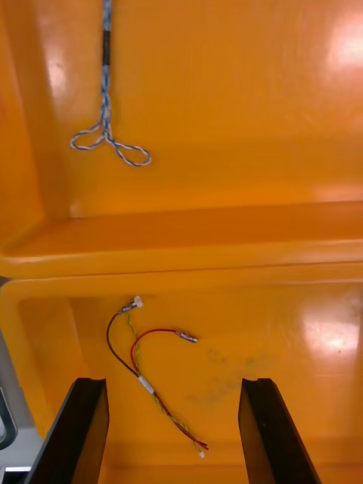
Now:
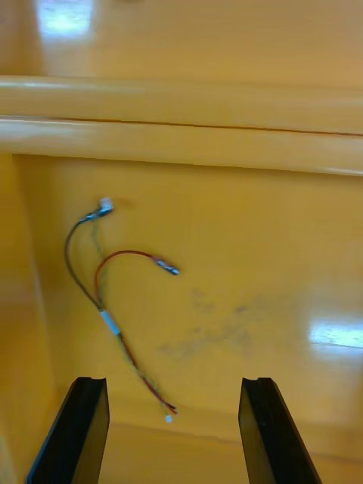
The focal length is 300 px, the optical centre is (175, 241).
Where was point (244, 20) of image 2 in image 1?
[224, 171]
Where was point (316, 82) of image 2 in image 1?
[279, 203]
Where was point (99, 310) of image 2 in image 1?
[136, 377]
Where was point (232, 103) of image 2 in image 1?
[231, 257]
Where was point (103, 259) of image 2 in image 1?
[137, 338]
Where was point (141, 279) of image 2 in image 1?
[168, 349]
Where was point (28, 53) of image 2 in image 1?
[69, 204]
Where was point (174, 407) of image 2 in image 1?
[205, 444]
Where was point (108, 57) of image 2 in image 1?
[130, 202]
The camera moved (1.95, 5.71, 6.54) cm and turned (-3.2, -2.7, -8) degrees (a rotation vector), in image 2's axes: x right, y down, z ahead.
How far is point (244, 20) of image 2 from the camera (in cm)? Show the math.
Same point in image 1: (224, 171)
Lens distortion: too large to triangulate
Depth by eye ≈ 15.4 cm
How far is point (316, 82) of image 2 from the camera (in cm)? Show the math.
Same point in image 1: (279, 203)
Lens distortion: small
Corrected for the turn = (279, 203) rotated by (3.2, 2.7, 8) degrees = (302, 201)
Shift in y = 201 - 82 = 119 px
Pixels from centre = 201 - 241 = -40 px
Depth = (focal length · move down - pixels from centre · move ahead) / shift = (300 · 5.71 - (-40) · 6.54) / 119 = (1713 - (-261.6)) / 119 = 1974.6 / 119 = 16.6 cm
